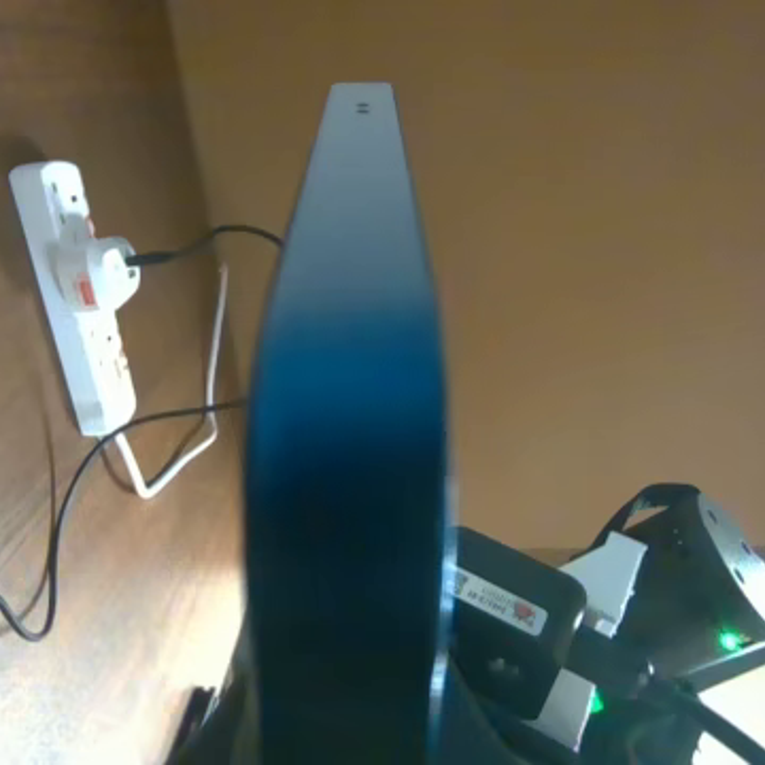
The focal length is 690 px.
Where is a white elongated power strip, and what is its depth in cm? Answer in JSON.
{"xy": [47, 181], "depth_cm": 47.7}
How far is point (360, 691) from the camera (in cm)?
6.2
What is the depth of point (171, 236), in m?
0.752
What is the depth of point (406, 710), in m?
0.063
